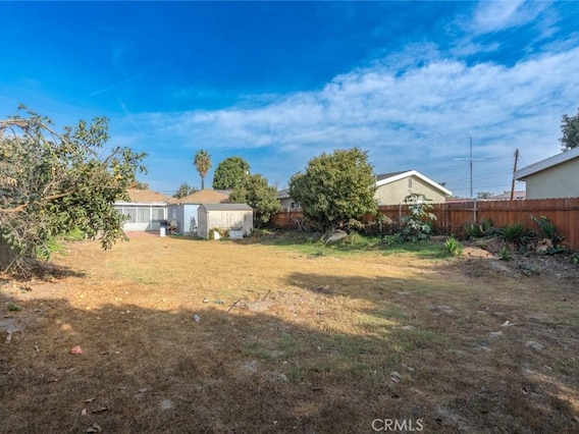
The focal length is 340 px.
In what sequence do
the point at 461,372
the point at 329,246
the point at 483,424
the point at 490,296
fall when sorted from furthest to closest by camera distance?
the point at 329,246 > the point at 490,296 > the point at 461,372 > the point at 483,424

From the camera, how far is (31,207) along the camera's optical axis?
17.9 ft

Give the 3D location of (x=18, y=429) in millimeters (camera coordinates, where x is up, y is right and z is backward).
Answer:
(-1424, -1813, -2261)

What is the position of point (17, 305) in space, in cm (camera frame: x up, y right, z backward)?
(-137, -421, -523)

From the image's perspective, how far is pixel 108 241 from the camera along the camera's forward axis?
7.08m

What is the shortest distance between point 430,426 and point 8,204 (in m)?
6.05

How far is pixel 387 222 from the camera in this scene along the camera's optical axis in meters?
15.8

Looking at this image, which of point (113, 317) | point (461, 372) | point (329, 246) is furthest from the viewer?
point (329, 246)

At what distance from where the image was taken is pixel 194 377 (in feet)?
10.1

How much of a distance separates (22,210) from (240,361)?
439 cm

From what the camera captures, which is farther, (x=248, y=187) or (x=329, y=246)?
(x=248, y=187)

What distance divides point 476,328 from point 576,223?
24.0 ft

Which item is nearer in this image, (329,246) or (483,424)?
(483,424)

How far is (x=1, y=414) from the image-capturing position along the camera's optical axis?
244 centimetres

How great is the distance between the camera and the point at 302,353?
11.8ft

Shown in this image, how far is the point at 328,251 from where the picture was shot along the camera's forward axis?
45.0ft

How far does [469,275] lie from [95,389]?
8.12 meters

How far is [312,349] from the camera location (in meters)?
3.68

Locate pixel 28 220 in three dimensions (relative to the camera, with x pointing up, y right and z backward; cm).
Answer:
(-6, -419, -541)

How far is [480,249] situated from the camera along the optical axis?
10.4m

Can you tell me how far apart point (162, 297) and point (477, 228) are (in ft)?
35.4

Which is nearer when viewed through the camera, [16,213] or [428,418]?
[428,418]

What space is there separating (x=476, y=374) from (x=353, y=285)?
395 centimetres
